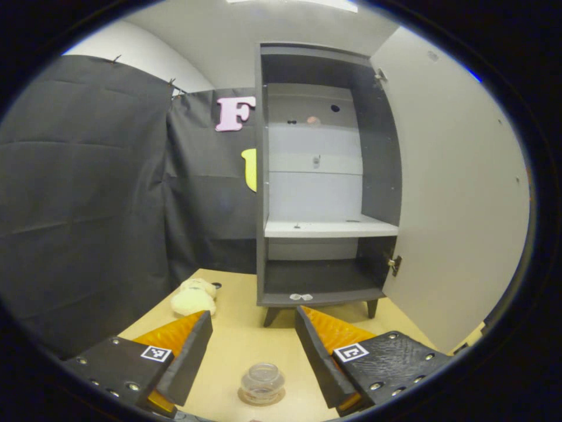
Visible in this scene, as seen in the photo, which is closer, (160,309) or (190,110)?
(160,309)

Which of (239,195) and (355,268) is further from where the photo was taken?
(239,195)

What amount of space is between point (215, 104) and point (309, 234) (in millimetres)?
1326

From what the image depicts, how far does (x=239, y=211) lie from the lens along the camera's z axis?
1006 mm

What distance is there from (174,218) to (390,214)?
1.069 m

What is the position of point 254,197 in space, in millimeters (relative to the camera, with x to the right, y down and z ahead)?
(-146, -87, 1021)

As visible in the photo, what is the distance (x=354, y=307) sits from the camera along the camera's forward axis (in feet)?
1.884

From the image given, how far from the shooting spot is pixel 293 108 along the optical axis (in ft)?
2.180

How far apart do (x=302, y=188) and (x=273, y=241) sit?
9.95 inches

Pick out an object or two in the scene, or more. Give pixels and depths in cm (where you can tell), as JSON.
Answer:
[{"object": "hinge", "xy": [394, 264], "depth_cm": 41.8}, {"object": "round coaster", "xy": [278, 398]}, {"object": "wooden table", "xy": [238, 340], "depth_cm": 40.3}, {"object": "pale shelf", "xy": [331, 227]}, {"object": "cream plush toy", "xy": [193, 298], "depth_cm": 47.5}, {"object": "dark cabinet", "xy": [323, 176], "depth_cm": 70.8}]

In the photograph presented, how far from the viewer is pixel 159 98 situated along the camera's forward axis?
0.895 metres

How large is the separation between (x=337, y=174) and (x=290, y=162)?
0.193 m

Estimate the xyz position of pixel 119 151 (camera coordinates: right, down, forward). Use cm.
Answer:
(-81.1, -36.2, 64.5)

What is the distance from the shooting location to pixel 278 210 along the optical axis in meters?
0.722

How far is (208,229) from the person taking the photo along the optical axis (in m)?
0.995

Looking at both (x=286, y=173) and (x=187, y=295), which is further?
(x=286, y=173)

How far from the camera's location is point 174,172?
1004 millimetres

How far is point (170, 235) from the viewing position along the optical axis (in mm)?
961
